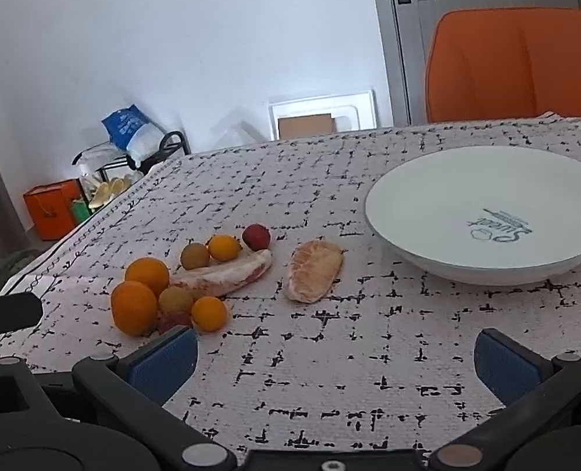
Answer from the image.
The real-world distance between the spot at pixel (570, 39) and the spot at pixel (288, 398) is approximately eighty-six centimetres.
Measured from the camera, the spot at pixel (139, 144) is one hundred ninety centimetres away.
The spot at pixel (312, 116) lies at roughly one hundred eighty-one centimetres from the camera.
Of the two, the spot at pixel (259, 110) and the spot at pixel (385, 346), the one nearest the camera is the spot at pixel (385, 346).
The spot at pixel (570, 39) has a depth from the camera of sixty-seven centimetres.
In camera coordinates, the spot at pixel (376, 424) has a depth of twenty centimetres.
From where the picture was taken, the spot at pixel (288, 398) is about twenty-three centimetres away.
Between the spot at pixel (312, 116) and the spot at pixel (385, 346), the distance is one hundred sixty-six centimetres.
